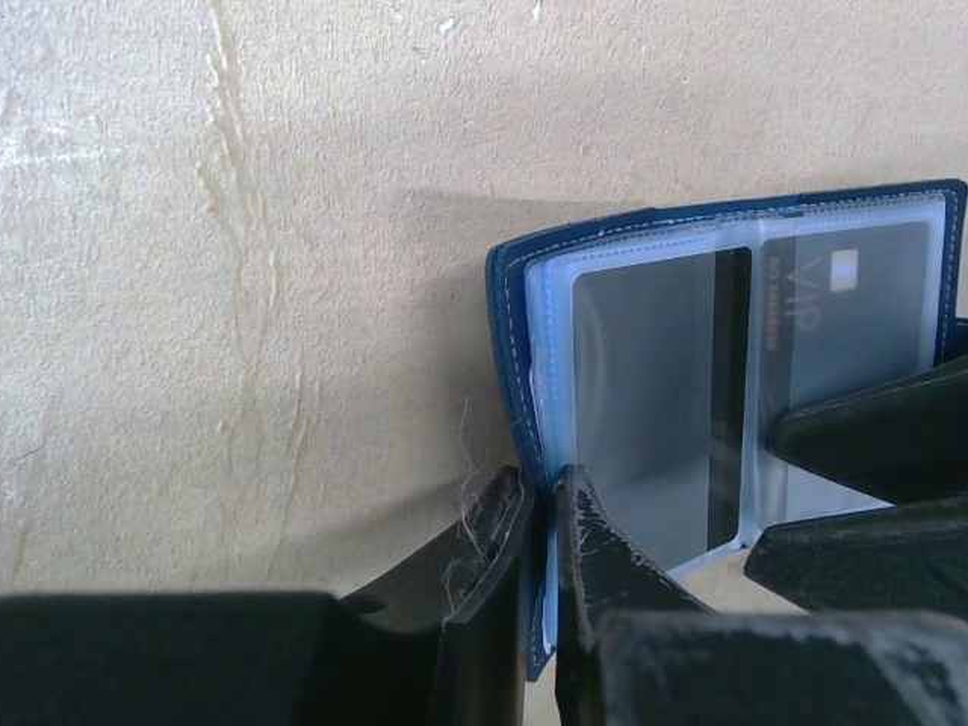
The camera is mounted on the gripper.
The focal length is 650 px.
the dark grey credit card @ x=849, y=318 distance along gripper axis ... 4.9 cm
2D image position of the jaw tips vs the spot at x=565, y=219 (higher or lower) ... lower
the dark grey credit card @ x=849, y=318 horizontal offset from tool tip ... right 8.2 cm
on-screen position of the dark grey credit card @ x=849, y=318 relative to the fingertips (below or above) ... above
